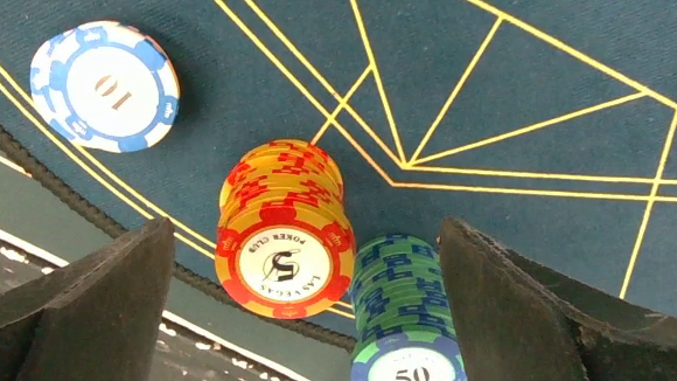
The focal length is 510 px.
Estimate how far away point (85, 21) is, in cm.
16.6
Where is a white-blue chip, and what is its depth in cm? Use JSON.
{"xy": [105, 84], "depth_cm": 15.4}
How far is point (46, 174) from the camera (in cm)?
19.2
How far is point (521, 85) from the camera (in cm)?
17.0
